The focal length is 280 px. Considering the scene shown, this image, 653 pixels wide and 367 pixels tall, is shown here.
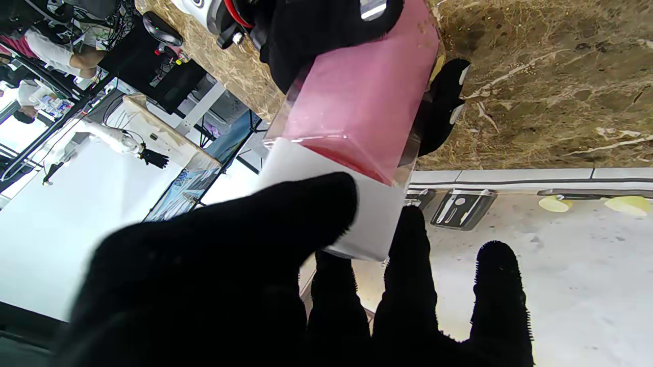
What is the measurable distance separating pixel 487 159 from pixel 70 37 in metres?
3.039

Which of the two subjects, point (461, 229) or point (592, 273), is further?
point (461, 229)

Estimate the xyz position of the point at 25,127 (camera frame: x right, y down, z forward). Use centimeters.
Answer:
(-283.2, -55.7, 253.4)

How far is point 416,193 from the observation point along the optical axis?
69.6 centimetres

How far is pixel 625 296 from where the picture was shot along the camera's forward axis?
30.0cm

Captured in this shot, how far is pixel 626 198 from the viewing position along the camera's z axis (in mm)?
381

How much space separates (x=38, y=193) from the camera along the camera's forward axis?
263.0 cm

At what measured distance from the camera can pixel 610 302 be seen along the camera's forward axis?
0.997 feet

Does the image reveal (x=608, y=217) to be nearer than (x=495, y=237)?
Yes

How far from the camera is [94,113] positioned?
2114 mm

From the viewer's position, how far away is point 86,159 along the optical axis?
2.692 metres

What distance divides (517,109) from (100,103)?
271.8 cm

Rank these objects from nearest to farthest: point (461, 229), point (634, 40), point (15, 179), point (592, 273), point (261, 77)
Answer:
point (634, 40) → point (592, 273) → point (461, 229) → point (261, 77) → point (15, 179)

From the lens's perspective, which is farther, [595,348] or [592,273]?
[592,273]

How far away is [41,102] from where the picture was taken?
2.457 metres

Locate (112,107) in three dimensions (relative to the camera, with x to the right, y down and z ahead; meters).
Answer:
(-1.686, -0.618, 2.132)

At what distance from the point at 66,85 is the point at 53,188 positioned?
3.459 feet

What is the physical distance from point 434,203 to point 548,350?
1.131ft

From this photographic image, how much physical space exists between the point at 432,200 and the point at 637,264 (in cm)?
35.1

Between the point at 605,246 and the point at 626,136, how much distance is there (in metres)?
0.150

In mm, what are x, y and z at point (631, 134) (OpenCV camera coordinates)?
(396, -69, 357)

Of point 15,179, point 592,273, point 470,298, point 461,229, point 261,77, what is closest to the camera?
point 592,273

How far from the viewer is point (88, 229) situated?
2926 mm
